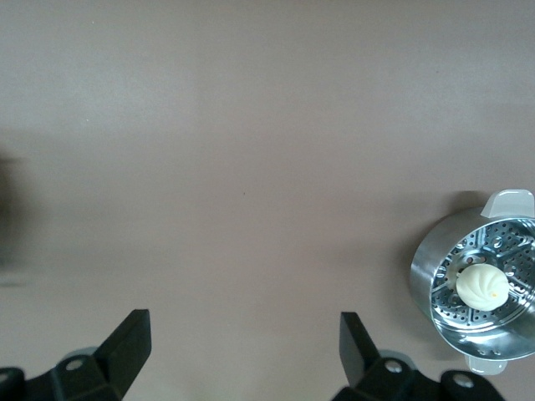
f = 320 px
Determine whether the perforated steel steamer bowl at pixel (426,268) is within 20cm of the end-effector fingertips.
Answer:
no
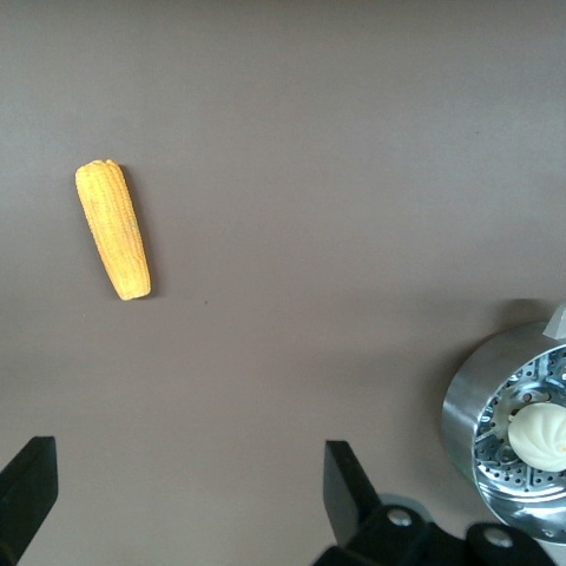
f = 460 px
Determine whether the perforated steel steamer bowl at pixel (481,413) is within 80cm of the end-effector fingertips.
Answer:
yes
